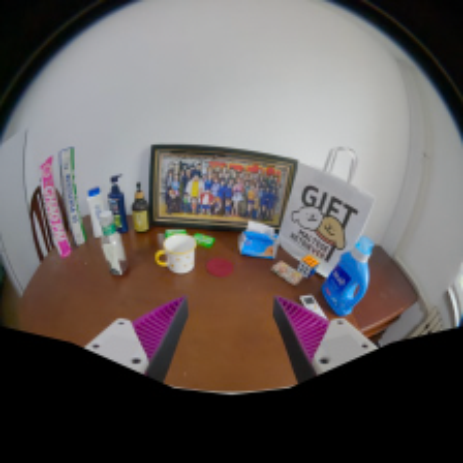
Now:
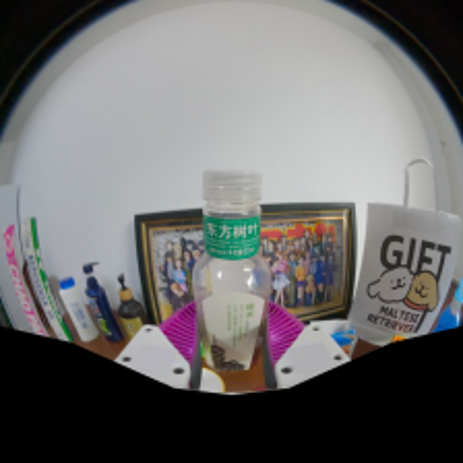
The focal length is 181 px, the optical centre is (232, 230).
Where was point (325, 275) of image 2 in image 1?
[268, 201]
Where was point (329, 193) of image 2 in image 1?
[284, 149]
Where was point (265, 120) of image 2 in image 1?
[250, 94]
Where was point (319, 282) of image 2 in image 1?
[263, 204]
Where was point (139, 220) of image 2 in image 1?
[154, 147]
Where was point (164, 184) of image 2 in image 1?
[172, 126]
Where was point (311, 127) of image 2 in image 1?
[284, 103]
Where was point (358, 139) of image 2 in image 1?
[323, 119]
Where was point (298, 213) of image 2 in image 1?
[256, 158]
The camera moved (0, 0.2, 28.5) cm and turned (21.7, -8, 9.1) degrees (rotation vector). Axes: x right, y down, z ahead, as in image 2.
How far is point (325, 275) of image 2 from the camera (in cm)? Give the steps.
Match in image 1: (268, 201)
Lens distortion: too large to triangulate
Depth ~ 44.1 cm
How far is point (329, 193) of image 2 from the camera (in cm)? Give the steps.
Match in image 1: (284, 149)
Lens distortion: too large to triangulate
Depth ~ 49.1 cm
